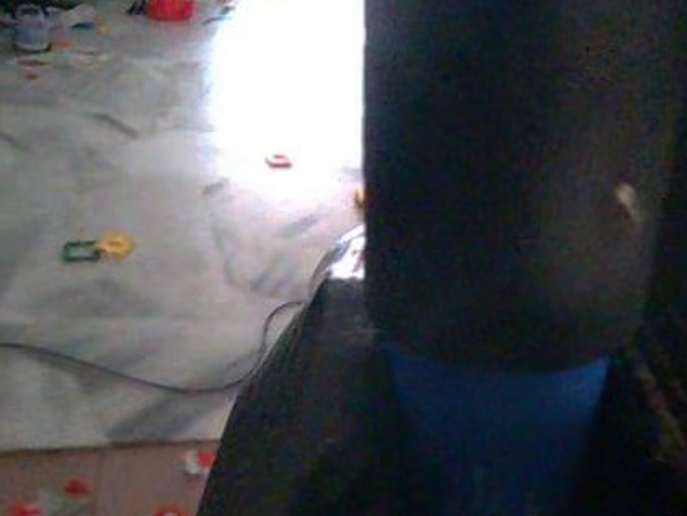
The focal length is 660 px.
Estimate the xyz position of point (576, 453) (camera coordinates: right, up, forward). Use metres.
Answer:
(0.022, -0.019, 0.063)

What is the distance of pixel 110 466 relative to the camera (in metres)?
1.074

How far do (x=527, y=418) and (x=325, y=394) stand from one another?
0.72 inches

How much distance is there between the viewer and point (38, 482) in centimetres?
103.7

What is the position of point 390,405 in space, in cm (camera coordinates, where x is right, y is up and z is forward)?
(0.4, -1.3, 6.2)

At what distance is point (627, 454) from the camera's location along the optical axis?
0.194 ft

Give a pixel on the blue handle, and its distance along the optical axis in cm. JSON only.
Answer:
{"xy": [493, 461], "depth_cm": 6.2}

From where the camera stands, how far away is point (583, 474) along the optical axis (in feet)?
0.213

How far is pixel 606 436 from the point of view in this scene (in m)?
0.062

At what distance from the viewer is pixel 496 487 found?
6.3 cm

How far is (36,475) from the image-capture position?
3.434 feet

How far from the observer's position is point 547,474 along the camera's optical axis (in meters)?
0.063

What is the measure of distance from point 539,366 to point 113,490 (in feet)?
3.595
